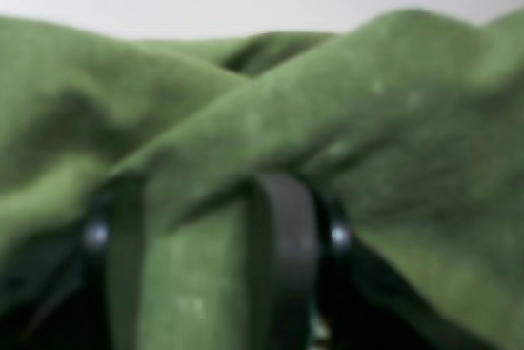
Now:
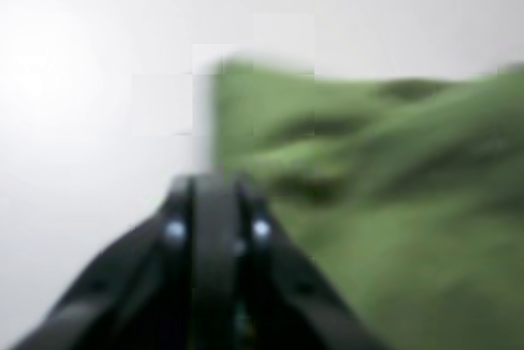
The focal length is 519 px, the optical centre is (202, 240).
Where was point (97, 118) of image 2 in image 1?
out of view
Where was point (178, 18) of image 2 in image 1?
out of view
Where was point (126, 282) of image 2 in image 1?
on the gripper
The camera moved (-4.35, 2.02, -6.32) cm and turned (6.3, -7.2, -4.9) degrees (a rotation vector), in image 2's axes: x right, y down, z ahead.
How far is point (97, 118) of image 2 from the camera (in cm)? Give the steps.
Same point in image 1: out of view, so can't triangulate
Depth by eye: about 17.1 cm
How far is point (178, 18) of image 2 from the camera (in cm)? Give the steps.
Same point in image 1: out of view, so can't triangulate
Depth by eye: about 18.6 cm
